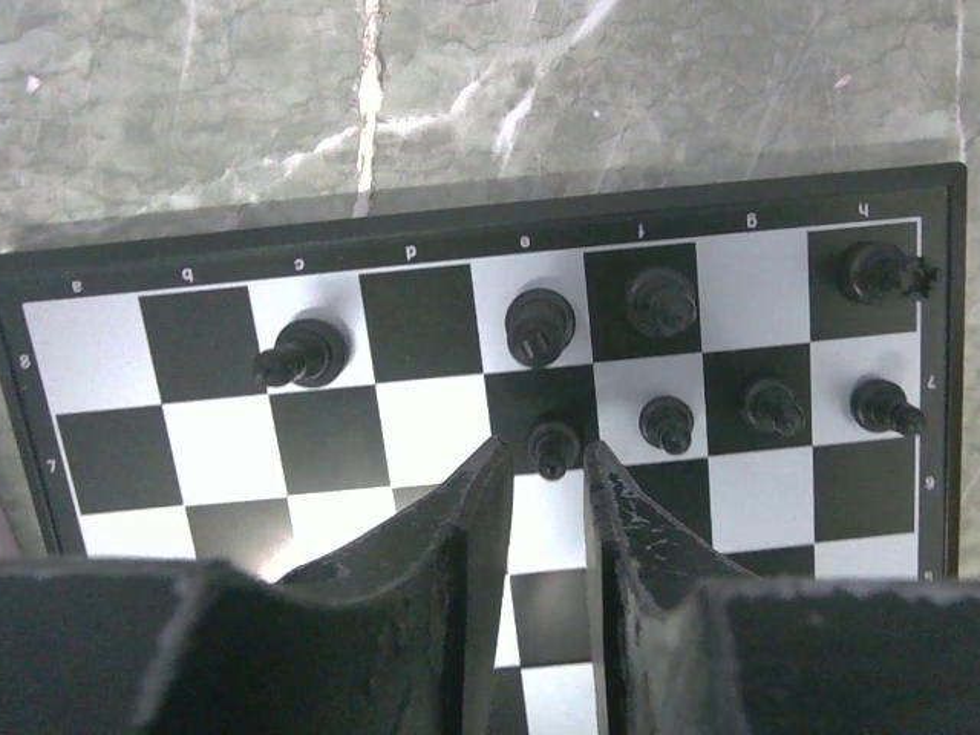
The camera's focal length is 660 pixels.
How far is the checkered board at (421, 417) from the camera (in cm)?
19.6
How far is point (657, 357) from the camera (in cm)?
19.2
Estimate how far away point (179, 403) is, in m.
0.192
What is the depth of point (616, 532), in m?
0.090
